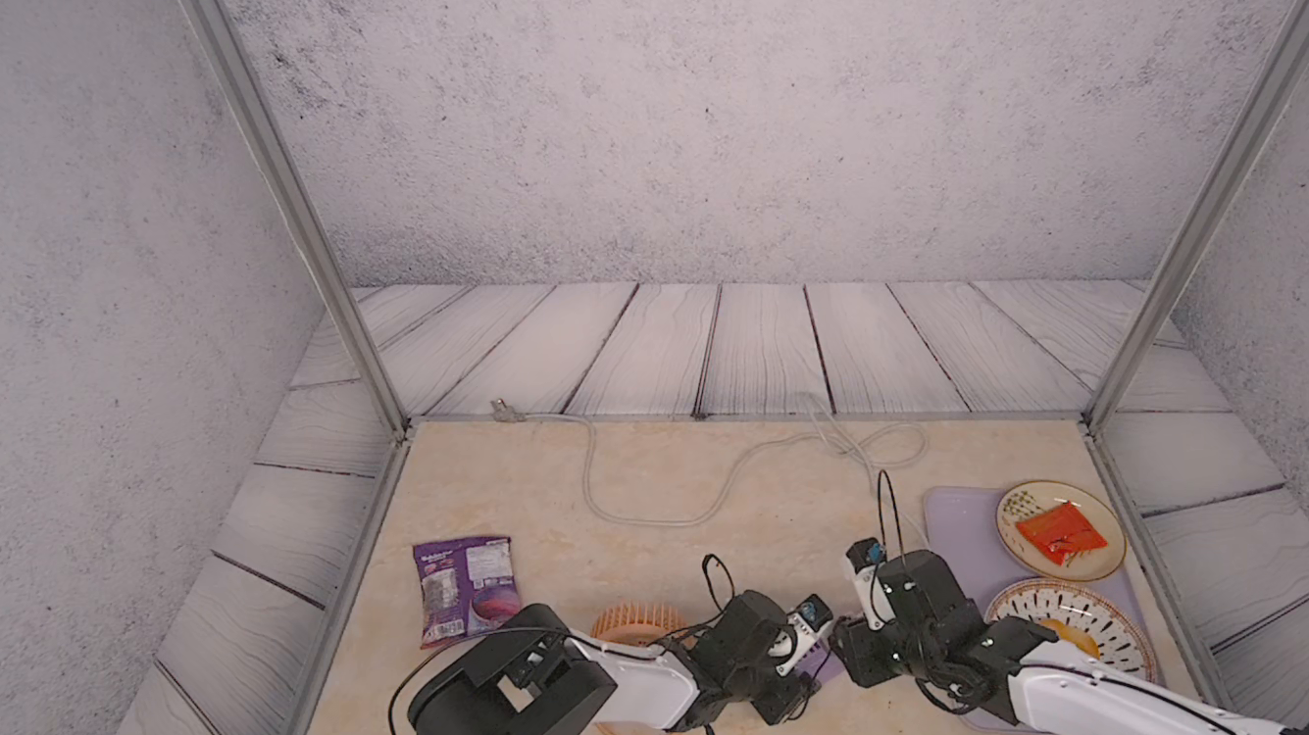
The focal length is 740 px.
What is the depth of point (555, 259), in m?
1.048
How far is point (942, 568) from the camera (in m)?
0.714
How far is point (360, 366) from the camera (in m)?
1.150
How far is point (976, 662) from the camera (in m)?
0.616
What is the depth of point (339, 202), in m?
0.976
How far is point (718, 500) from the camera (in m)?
1.120
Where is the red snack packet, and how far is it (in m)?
(1061, 531), 1.052 m
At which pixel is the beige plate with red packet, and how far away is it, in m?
(1059, 527), 1.064 m
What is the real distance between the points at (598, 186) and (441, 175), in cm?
20.1
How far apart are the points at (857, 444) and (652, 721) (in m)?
0.657
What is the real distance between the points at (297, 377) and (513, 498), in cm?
33.4
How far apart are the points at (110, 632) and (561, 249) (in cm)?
67.6
